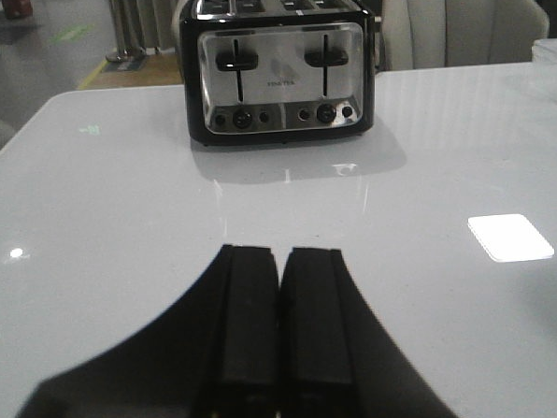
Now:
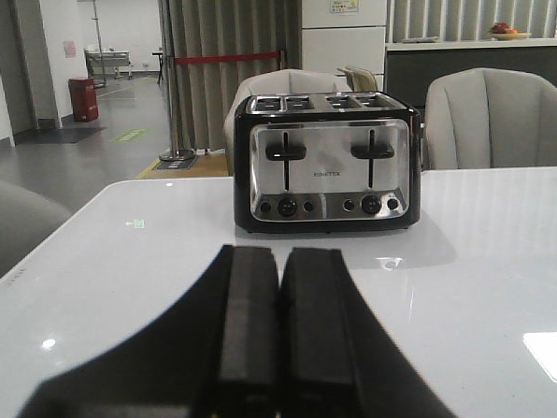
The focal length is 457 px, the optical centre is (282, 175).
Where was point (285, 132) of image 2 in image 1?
[235, 39]
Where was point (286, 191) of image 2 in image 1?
[240, 102]
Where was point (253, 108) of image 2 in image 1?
[200, 11]
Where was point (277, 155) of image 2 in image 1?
[228, 65]
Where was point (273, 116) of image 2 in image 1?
[221, 21]
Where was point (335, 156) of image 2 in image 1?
[289, 64]
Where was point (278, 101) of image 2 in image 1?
[226, 1]
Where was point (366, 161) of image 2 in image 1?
[320, 69]
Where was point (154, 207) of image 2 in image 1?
[104, 121]
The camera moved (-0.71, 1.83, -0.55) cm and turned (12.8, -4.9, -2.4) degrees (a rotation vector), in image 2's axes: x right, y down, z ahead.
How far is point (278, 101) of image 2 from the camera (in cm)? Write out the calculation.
In image 1: (226, 1)
Lens distortion: small
With the camera's turn undone = (226, 1) rotated by (-12.8, 4.9, 2.4) degrees = (272, 110)
Parallax in y = 110 - 101 = 9 px, too small to triangulate
Estimated depth ≈ 73.8 cm
